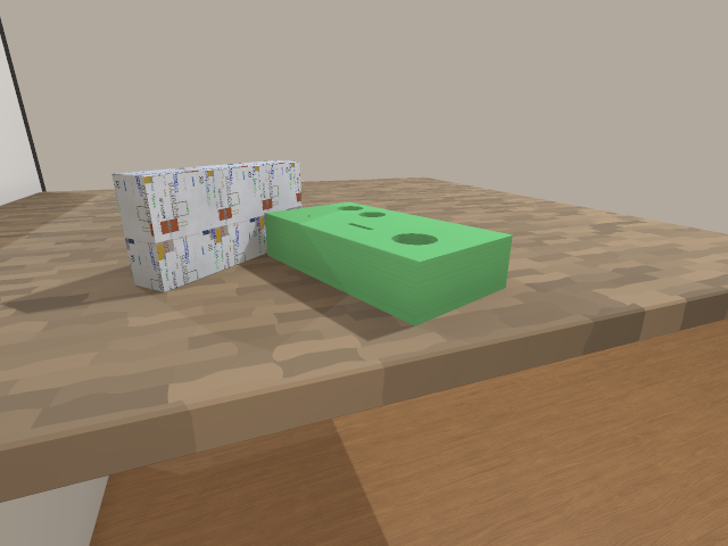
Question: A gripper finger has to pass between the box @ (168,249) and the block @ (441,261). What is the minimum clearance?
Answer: 0.2 inches.

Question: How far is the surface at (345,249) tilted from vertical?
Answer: 0 deg.

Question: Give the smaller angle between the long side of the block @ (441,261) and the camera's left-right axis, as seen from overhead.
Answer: 50 deg.

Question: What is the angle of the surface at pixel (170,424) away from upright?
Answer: 0 deg.

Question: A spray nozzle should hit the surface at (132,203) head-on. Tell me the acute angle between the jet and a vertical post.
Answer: 90 deg.

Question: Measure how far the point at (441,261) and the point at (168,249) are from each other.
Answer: 8.7 inches.

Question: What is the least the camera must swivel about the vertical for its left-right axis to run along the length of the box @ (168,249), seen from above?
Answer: 64 deg.

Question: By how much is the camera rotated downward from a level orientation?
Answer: 19 deg.

